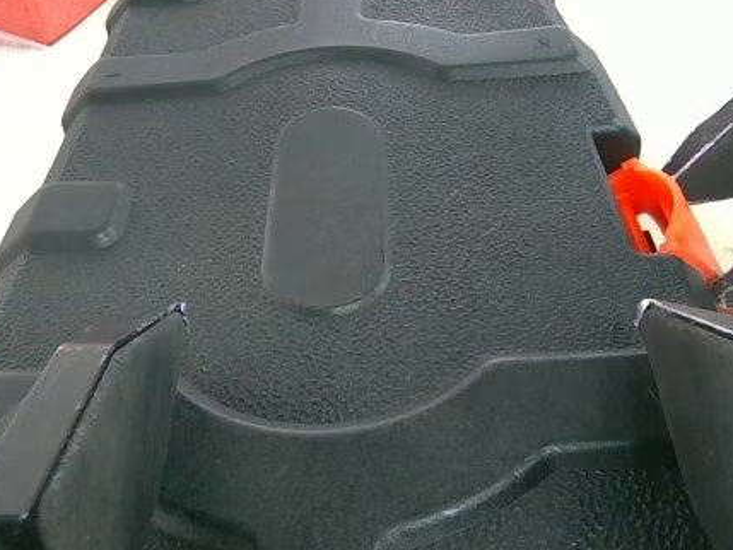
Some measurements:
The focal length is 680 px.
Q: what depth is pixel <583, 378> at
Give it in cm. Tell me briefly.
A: Measured from the camera, pixel <583, 378> is 9.9 cm away.
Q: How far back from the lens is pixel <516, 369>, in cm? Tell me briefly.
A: Pixel <516, 369> lies at roughly 10.0 cm from the camera.
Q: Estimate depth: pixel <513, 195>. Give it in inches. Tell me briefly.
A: The depth of pixel <513, 195> is 5.0 in.
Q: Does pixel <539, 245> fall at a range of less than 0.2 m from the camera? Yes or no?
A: Yes.
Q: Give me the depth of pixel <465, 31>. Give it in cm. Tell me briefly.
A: Looking through the camera, pixel <465, 31> is about 16.3 cm away.
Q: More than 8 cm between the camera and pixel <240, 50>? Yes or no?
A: Yes.
